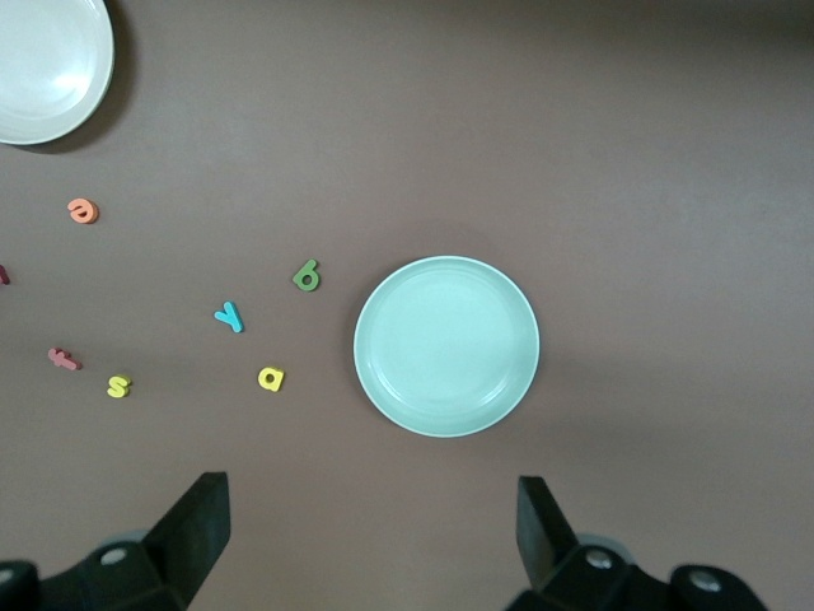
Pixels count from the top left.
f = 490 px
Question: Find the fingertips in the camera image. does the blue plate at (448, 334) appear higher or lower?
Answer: Higher.

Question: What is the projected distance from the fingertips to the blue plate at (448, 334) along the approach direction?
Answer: Approximately 38.3 cm.

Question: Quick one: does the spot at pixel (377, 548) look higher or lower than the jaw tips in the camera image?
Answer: Lower.

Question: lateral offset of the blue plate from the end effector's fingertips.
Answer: 5.7 cm to the right.

